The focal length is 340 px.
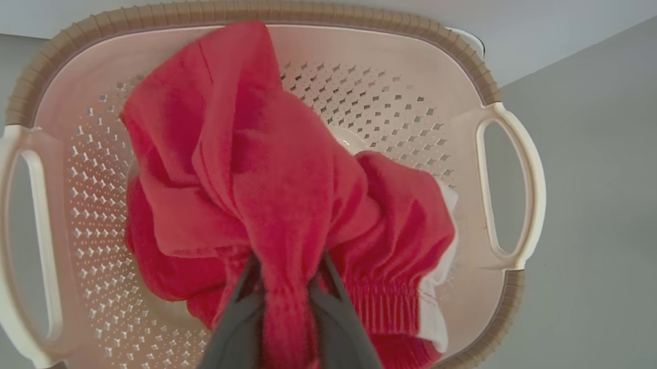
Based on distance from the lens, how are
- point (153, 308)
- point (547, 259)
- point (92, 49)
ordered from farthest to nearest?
point (547, 259) → point (153, 308) → point (92, 49)

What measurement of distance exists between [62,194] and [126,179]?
0.170ft

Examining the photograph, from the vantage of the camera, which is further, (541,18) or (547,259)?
(547,259)

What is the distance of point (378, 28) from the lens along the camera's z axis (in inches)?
8.28

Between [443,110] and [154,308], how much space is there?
26.3 centimetres

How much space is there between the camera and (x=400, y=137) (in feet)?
0.935

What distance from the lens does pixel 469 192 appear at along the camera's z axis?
25.2 cm

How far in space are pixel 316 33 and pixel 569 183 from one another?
459 millimetres

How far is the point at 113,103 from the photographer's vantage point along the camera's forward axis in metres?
0.199

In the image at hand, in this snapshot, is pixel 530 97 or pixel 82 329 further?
pixel 530 97

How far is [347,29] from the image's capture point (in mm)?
206

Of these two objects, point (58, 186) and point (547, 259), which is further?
point (547, 259)

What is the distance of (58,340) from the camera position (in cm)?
16.8

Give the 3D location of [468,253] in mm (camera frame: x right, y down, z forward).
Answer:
(101, 51, 252)

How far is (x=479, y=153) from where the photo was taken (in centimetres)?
24.4

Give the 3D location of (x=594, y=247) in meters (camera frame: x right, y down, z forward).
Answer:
(0.374, 0.090, 0.498)

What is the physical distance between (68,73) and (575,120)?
607 mm

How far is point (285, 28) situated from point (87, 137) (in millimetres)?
145

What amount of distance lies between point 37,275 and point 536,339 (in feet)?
1.835

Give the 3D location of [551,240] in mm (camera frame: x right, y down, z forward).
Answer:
(296, 75, 470)

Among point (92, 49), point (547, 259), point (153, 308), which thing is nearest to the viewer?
point (92, 49)

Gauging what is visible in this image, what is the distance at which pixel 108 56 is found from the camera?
17.6 centimetres

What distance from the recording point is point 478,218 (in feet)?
0.813
